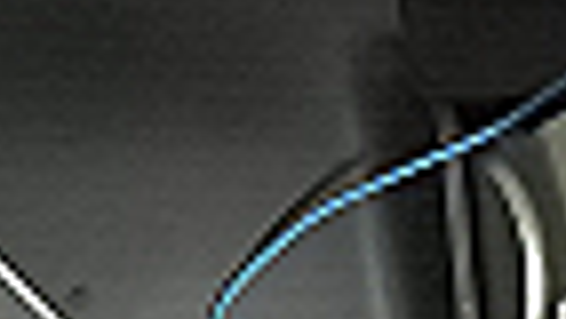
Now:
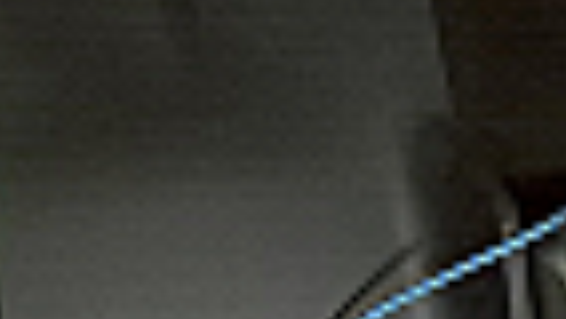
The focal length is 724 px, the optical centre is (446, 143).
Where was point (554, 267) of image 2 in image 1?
[490, 174]
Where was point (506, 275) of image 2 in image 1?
[443, 179]
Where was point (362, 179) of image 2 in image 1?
[312, 87]
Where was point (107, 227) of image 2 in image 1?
[63, 121]
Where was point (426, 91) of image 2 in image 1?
[377, 7]
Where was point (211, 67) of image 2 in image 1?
out of view
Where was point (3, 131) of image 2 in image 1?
out of view
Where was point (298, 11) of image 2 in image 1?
out of view
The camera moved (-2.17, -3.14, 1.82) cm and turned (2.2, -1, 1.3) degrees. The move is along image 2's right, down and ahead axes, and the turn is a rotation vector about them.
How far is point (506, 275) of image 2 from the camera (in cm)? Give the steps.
In image 1: (443, 179)
Lens distortion: small
With the camera's turn undone = (443, 179) rotated by (-2.2, 1, -1.3) degrees = (457, 207)
Parallax in y = 207 - 275 = -68 px
Pixels from centre = 207 - 143 = 64 px
Depth = (focal length * move down - pixels from centre * move ahead) / parallax = (724 * (-3.14) - 64 * 1.82) / (-68) = (-2273.36 - 116.48) / (-68) = -2389.84 / (-68) = 35.1 cm
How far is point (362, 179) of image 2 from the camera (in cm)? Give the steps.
In image 1: (312, 87)
Lens distortion: small
With the camera's turn undone = (312, 87) rotated by (-2.2, 1, -1.3) degrees = (324, 118)
Parallax in y = 118 - 179 = -61 px
Pixels from centre = 118 - 143 = -25 px
Depth = (focal length * move down - pixels from centre * move ahead) / parallax = (724 * (-3.14) - (-25) * 1.82) / (-61) = (-2273.36 - (-45.5)) / (-61) = -2227.86 / (-61) = 36.5 cm
